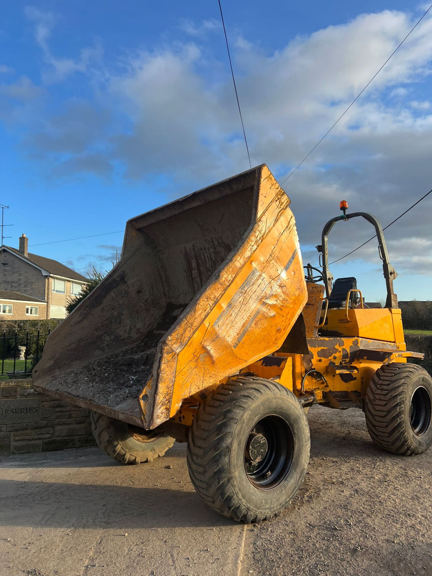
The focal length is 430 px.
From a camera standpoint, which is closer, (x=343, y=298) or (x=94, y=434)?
(x=94, y=434)

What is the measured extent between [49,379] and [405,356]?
4.77 m

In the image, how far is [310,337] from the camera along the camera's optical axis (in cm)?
519

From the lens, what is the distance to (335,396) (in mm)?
5457

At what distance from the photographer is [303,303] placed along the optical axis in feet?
13.9

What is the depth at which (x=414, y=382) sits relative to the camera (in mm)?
5422

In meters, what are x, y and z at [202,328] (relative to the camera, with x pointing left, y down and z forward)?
(0.11, 0.31, 3.34)

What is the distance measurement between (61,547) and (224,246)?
320 centimetres

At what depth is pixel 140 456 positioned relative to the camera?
526cm

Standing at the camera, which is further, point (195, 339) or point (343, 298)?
point (343, 298)

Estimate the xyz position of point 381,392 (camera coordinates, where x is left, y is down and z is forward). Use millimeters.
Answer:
(-2005, 1269, 5273)

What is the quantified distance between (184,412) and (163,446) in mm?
1740

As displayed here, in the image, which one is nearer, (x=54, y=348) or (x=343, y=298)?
(x=54, y=348)

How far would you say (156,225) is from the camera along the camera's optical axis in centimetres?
551

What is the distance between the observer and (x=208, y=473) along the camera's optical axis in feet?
10.8

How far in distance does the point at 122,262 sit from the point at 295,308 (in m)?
2.39

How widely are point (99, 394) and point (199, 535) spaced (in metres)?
1.50

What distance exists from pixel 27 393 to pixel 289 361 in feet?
12.0

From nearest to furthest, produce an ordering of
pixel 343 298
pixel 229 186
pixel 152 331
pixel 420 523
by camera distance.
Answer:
pixel 420 523
pixel 229 186
pixel 152 331
pixel 343 298

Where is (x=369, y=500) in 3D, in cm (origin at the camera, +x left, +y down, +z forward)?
(-143, 197, 403)

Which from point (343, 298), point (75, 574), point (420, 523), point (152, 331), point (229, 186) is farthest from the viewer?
point (343, 298)

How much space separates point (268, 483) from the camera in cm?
379

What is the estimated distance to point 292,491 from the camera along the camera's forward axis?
3771 mm
